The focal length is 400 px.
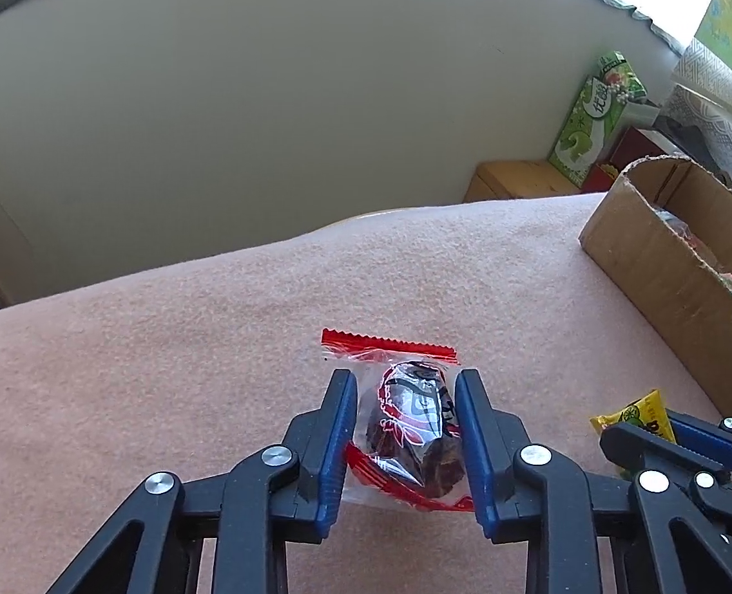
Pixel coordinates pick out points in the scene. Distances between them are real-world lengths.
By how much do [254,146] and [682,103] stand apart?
3.782 feet

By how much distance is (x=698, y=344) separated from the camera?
0.168 m

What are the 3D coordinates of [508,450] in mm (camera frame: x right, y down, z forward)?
(32, 36, 82)

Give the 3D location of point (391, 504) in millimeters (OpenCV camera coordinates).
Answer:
(6, 59, 102)

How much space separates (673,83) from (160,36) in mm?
1217

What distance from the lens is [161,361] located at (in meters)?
0.150

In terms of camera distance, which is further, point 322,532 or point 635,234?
point 635,234

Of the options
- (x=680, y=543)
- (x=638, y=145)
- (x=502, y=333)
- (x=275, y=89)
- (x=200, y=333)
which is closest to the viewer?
(x=680, y=543)

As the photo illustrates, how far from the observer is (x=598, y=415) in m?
0.159

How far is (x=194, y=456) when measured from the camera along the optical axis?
0.425 ft

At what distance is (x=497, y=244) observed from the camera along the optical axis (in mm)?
221

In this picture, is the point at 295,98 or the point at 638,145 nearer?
the point at 295,98

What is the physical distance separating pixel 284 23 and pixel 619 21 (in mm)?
692

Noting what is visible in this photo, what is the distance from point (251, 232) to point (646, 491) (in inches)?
27.00

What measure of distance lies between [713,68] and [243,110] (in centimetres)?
131.9

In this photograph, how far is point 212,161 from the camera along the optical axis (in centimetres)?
53.1

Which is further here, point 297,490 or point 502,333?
point 502,333

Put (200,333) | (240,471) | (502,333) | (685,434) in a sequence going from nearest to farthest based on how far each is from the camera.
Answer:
(240,471) → (685,434) → (200,333) → (502,333)

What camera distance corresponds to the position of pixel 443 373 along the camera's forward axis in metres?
0.125

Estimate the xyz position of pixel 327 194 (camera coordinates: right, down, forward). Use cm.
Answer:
(-7.0, -17.9, 67.9)

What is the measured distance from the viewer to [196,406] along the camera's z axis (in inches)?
5.58

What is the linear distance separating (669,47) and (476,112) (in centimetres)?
64.1

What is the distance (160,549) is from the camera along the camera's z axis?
53 mm
